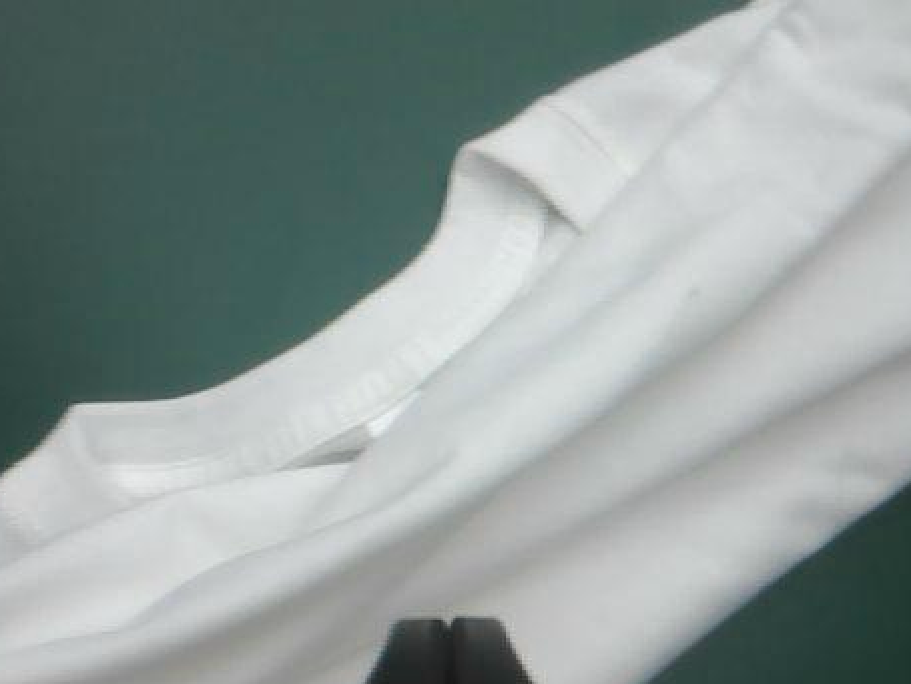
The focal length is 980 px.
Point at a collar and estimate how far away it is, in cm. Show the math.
Location: (311, 411)
Endpoints: (32, 539), (549, 200)
Span in the image = sqrt((549 - 32)^2 + (539 - 200)^2) = 618 px
True span ≈ 15.8 cm
Distance = focal length * true span / span in the image = 980 * 15.8 / 618 = 25.1 cm
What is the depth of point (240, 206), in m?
0.261
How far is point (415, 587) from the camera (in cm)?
24.5
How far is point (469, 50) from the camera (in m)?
0.272
